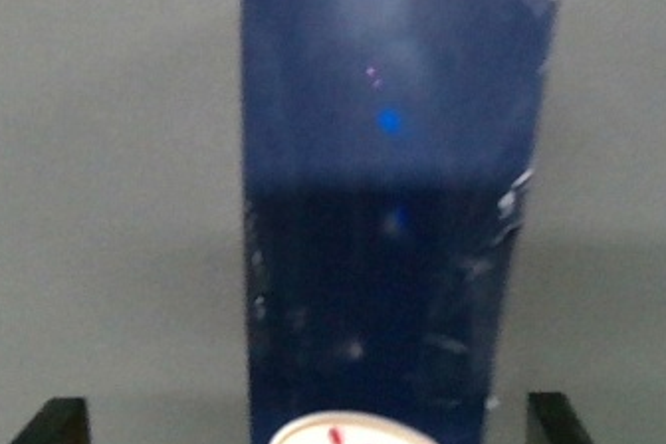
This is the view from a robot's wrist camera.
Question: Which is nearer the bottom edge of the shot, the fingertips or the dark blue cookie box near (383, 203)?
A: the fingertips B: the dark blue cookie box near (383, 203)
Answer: A

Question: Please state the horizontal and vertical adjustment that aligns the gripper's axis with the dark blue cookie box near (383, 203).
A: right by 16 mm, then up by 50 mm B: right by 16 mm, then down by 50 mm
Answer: A

